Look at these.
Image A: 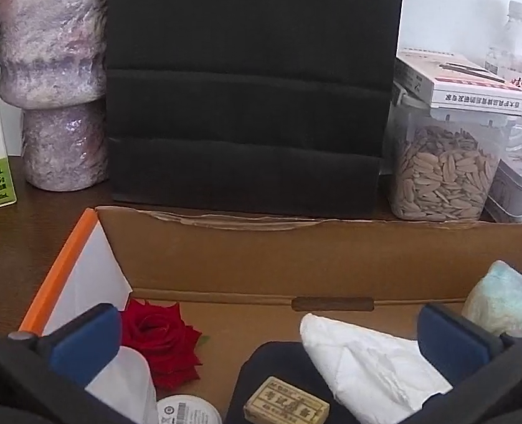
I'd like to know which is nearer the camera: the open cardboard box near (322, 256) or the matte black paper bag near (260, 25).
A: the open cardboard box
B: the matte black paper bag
A
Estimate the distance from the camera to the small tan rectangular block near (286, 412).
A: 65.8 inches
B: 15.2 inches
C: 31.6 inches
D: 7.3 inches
D
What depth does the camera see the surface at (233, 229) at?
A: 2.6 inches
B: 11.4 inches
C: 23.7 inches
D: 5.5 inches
B
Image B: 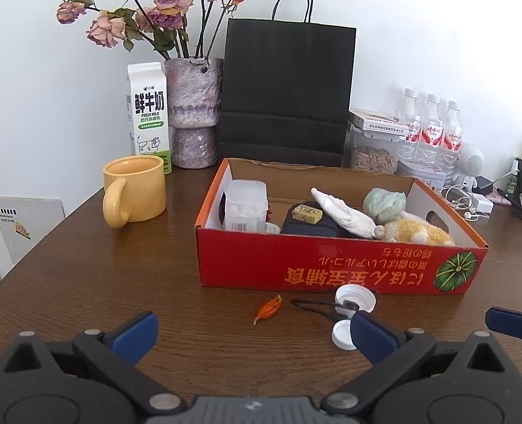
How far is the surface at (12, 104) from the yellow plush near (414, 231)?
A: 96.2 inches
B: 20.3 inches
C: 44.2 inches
C
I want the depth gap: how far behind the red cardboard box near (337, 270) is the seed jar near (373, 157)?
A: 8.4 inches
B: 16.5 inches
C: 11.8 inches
C
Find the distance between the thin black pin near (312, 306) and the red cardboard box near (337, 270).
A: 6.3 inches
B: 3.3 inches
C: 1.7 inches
C
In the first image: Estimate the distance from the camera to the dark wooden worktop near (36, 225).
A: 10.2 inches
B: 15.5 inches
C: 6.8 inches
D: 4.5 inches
B
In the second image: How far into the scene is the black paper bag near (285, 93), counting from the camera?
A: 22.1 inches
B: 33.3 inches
A
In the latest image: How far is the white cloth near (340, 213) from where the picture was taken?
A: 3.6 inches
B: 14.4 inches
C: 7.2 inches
B
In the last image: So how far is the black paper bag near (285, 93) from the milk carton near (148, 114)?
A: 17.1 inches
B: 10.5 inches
B
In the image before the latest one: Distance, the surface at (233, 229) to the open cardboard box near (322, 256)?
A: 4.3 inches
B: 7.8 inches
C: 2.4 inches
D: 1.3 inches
C
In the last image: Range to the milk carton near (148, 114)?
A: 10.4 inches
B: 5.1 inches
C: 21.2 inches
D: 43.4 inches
C
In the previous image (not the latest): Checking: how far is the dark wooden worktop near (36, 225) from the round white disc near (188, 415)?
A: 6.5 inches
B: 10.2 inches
B
